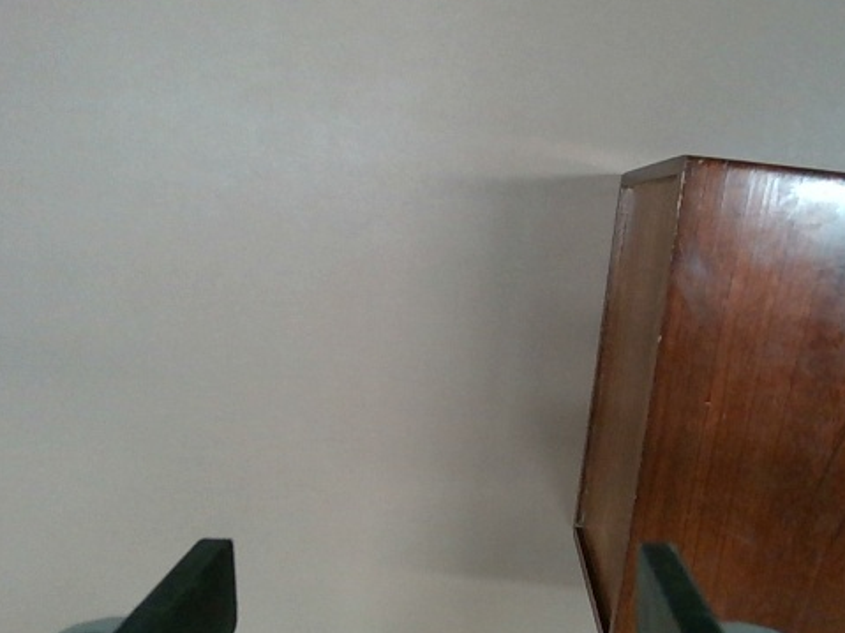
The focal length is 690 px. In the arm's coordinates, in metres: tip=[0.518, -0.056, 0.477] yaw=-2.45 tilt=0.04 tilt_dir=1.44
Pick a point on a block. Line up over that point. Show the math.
Block: pixel (815, 401)
Where the gripper would land: (482, 327)
Offset right in the picture ≈ 0.215 m
Offset up in the picture ≈ -0.025 m
Picture right, in the arm's axes = (cos(yaw), sin(yaw)) = (cos(-2.45), sin(-2.45)) = (-0.770, -0.638)
Picture up, in the arm's axes = (-sin(yaw), cos(yaw)) = (0.638, -0.770)
Move = offset right × picture right + offset up × picture up = 0.215 × (-0.770, -0.638) + (-0.025) × (0.638, -0.770) = (-0.181, -0.118) m
New position = tip + move = (0.518, -0.056) + (-0.181, -0.118) = (0.337, -0.174) m
Length of the move = √((-0.181)² + (-0.118)²) = 0.216 m
Lined up to begin with (within 0.02 m)? 0.216 ≥ 0.02, so no
